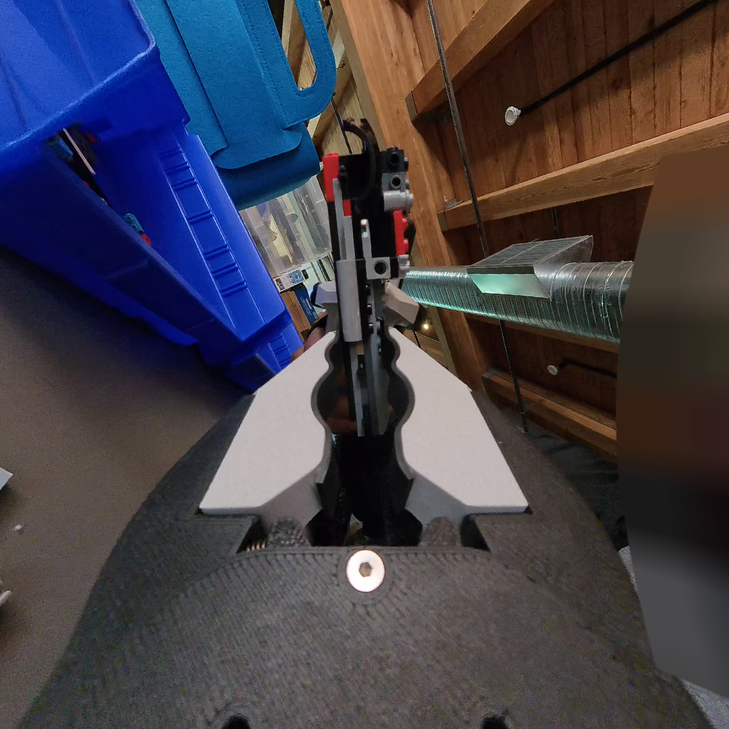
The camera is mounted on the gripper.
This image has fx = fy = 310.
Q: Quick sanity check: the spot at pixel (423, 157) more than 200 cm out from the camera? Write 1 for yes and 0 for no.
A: 1
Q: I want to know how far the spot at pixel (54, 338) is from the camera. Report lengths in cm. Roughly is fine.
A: 14 cm
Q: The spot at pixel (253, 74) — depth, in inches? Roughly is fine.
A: 16 in
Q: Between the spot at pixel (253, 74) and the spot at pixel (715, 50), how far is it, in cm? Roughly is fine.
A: 255 cm
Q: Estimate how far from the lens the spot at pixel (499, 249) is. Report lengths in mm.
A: 3515 mm
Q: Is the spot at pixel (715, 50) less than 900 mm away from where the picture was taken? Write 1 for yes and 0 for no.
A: 0
